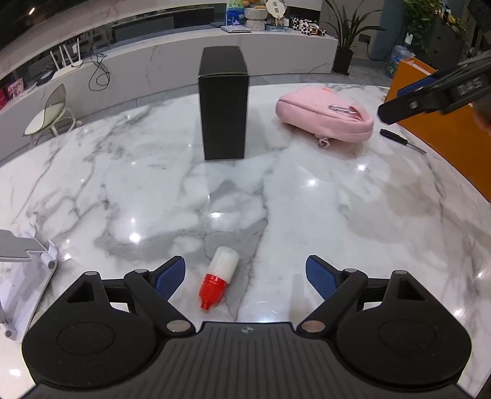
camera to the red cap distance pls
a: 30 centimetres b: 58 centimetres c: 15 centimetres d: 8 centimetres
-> c
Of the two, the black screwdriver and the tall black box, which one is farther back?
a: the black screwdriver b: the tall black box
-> a
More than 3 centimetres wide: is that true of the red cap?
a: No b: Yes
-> a
